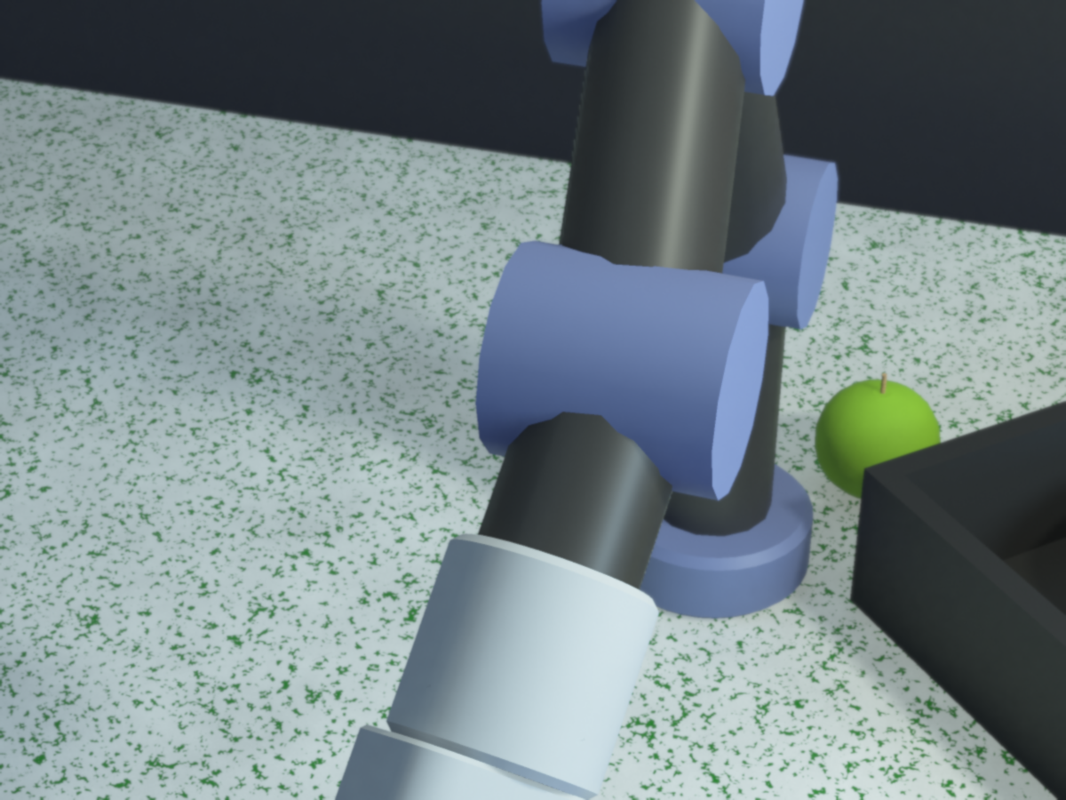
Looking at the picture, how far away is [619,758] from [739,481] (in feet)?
0.462

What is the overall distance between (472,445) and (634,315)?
45.5 centimetres

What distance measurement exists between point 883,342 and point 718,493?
0.534m

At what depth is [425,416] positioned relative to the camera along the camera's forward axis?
1.218 metres

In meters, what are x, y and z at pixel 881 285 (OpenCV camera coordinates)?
(0.196, -0.064, 1.330)

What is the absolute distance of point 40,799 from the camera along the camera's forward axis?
0.983 metres

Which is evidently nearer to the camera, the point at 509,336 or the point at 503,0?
the point at 509,336

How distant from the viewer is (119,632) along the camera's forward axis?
3.521 ft

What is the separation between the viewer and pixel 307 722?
1025 mm

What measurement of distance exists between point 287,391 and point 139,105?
0.346 meters

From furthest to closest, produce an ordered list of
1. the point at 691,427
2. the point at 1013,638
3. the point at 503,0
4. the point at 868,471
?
the point at 503,0 > the point at 868,471 > the point at 1013,638 > the point at 691,427

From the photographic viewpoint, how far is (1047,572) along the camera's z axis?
1108 millimetres

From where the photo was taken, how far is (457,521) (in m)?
1.145

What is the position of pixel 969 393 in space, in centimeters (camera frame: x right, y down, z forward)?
(22.9, -0.3, 124.1)

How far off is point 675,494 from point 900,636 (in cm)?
11.9

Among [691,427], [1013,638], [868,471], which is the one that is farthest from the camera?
[868,471]

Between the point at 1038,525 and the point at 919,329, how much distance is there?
0.205 meters

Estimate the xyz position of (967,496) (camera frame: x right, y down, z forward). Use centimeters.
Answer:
(19.8, 4.4, 107.7)

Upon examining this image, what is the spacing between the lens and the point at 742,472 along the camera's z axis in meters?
1.062

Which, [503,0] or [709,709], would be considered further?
[503,0]

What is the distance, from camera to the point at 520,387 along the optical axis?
2.479ft

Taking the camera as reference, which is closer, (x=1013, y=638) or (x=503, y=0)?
(x=1013, y=638)

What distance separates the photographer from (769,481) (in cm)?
108.2
